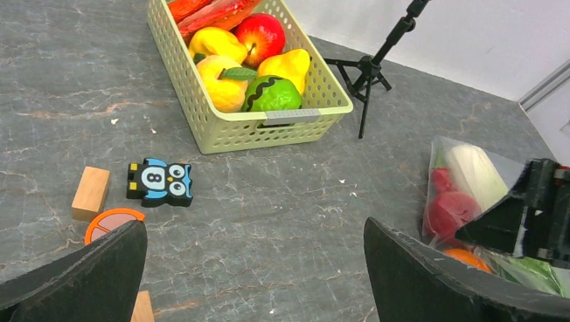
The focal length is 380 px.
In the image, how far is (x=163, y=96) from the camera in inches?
19.81

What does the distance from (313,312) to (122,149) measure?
283 millimetres

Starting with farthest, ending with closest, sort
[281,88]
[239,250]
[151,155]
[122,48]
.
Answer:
1. [122,48]
2. [281,88]
3. [151,155]
4. [239,250]

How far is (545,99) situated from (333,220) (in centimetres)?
78.4

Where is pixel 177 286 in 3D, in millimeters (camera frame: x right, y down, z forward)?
(-106, 124, 360)

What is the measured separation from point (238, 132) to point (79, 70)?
0.222 m

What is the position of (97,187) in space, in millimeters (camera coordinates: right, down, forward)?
(-186, 26, 360)

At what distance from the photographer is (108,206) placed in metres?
0.378

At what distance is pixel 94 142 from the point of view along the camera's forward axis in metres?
0.416

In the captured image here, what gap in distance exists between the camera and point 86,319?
0.091 m

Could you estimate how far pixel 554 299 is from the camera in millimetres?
74

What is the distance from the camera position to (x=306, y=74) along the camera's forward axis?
1.877 feet

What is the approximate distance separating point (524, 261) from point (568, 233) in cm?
11.8

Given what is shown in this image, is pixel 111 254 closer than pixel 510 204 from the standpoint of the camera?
Yes

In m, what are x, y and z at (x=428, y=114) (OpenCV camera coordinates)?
(0.279, -0.090, 0.763)

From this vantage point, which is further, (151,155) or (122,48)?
(122,48)

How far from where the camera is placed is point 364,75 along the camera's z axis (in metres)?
0.653

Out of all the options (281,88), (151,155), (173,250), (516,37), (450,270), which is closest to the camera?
(450,270)

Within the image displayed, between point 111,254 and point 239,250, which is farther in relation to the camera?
point 239,250

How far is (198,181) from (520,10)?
29.58 inches

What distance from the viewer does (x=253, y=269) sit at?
0.407 meters

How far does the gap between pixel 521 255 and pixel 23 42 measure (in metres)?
0.619

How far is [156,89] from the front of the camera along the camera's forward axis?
50.5cm
